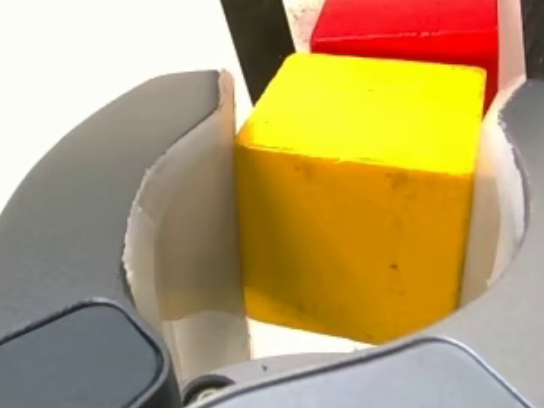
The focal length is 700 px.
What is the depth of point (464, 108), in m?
0.121
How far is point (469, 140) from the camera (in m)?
0.112
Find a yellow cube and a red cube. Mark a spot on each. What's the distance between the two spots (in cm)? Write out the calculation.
Yellow cube: pixel (357, 151), depth ≈ 11.2 cm
Red cube: pixel (432, 13), depth ≈ 15.3 cm
Gap across the image ≈ 3.8 cm
Depth gap = 15.3 - 11.2 = 4.1 cm
Straight-line distance = √(gap across the image² + depth gap²) = √(3.8² + 4.1²) = 5.6 cm
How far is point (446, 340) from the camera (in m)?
0.063
